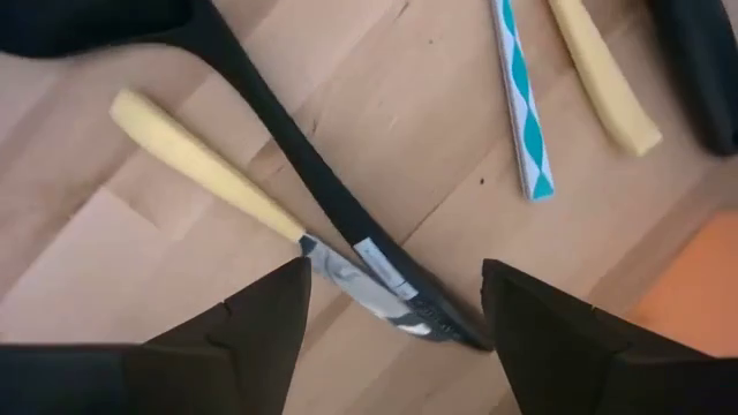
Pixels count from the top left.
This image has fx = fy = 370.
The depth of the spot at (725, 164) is 0.227 m.
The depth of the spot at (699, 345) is 0.249 m.
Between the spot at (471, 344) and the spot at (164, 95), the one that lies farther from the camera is the spot at (471, 344).
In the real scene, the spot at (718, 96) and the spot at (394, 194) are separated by 0.182 m, point to point.
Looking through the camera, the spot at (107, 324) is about 0.203 m away.
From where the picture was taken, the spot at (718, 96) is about 0.200 m away.
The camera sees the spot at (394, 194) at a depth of 0.208 m.
